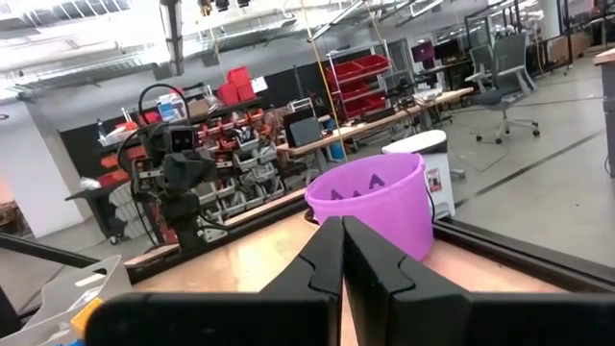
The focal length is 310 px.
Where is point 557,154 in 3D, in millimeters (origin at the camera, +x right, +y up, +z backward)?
(2256, 187, -2777)

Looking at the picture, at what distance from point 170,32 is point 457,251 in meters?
4.013

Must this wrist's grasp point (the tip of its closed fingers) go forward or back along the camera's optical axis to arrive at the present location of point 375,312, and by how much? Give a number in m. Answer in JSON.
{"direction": "back", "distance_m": 0.042}

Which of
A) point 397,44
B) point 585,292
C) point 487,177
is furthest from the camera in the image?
point 397,44

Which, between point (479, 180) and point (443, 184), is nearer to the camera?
point (443, 184)

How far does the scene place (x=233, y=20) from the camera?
4398 millimetres

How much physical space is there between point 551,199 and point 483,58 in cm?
194.4

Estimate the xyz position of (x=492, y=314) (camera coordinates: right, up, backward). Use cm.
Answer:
(2.0, -1.5, -3.4)

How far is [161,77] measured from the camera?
4.592 metres

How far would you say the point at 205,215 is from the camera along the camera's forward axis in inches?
28.78

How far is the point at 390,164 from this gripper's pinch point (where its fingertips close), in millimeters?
414

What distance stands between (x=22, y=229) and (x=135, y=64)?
2.779 m

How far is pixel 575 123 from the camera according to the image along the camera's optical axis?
133.18 inches

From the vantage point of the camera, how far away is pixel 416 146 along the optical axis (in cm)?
212.5

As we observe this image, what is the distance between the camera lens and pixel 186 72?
466.7cm

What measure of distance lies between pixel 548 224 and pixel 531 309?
2336 mm

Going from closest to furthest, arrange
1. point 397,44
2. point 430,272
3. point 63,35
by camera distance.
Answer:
1. point 430,272
2. point 63,35
3. point 397,44

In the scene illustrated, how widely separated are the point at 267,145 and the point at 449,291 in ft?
7.849

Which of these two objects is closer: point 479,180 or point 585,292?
point 585,292

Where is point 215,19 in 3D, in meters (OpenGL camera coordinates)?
(-1.310, 2.185, -4.337)

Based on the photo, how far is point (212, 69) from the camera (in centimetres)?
475.9

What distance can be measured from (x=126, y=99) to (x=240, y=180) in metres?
3.214

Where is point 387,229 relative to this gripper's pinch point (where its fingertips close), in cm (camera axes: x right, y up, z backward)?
(8.7, -4.9, -27.4)

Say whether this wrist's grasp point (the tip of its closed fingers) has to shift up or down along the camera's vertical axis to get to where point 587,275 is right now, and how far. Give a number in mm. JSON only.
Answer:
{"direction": "down", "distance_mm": 81}

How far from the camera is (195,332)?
0.035 m

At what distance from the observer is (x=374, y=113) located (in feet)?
9.022

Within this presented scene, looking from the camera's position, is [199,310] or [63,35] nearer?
[199,310]
